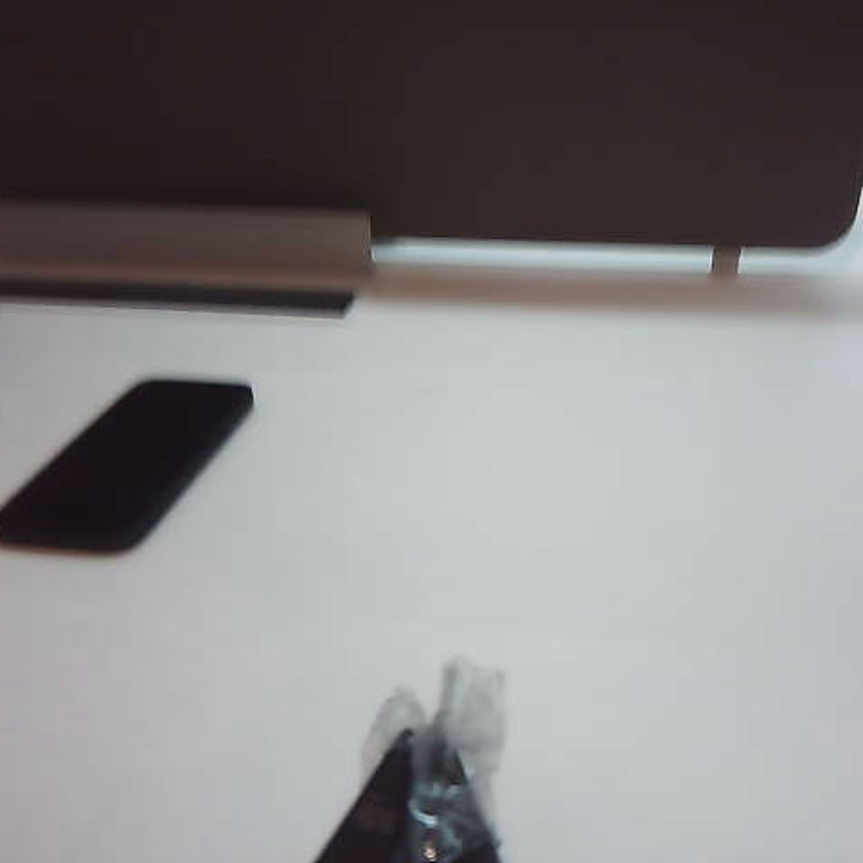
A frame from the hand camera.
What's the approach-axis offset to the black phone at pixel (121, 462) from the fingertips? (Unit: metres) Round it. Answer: Around 0.31 metres.
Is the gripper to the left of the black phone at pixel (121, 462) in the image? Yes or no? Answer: No.
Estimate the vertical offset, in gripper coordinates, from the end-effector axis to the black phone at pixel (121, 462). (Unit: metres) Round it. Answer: Down 0.17 metres.
